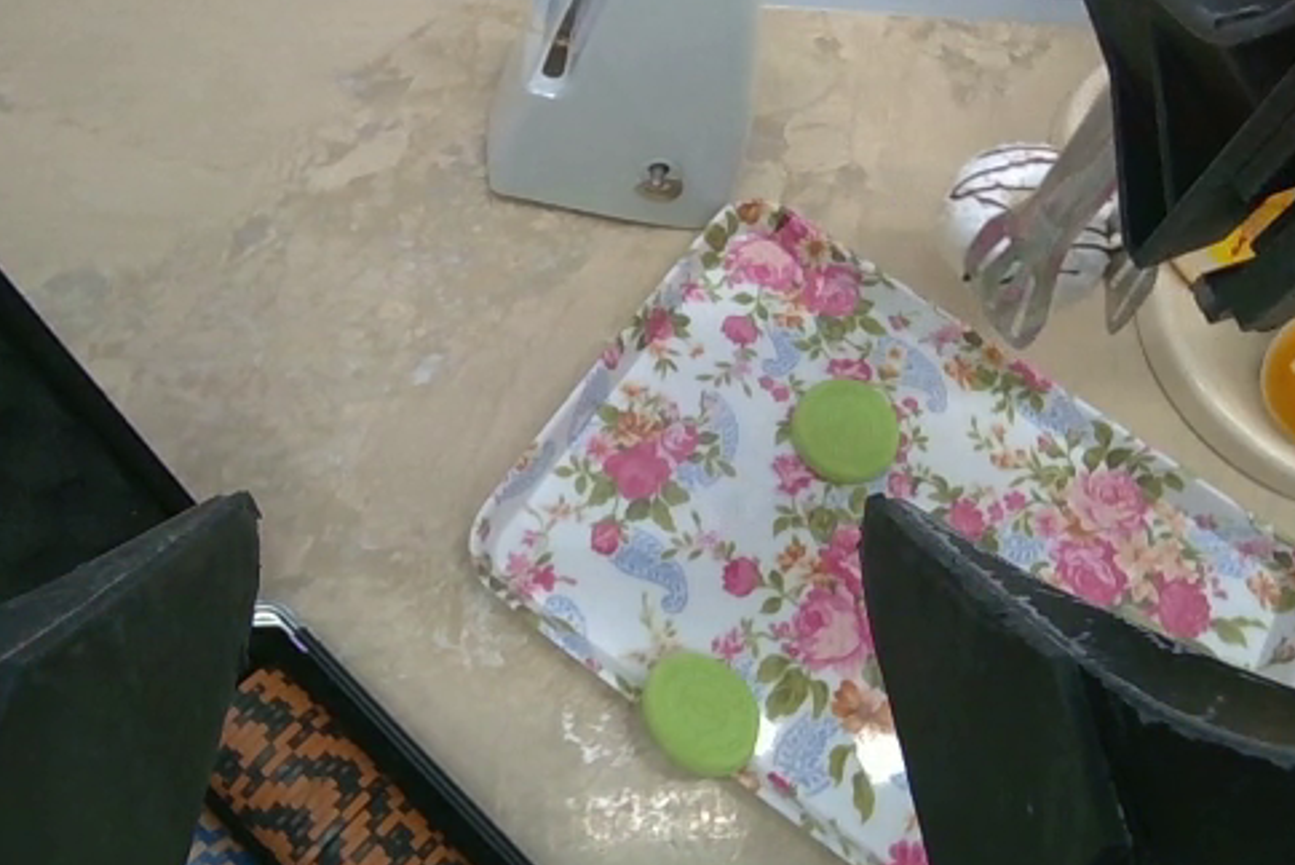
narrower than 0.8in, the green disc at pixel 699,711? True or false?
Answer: False.
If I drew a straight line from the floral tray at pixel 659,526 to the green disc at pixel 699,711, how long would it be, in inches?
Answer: 2.9
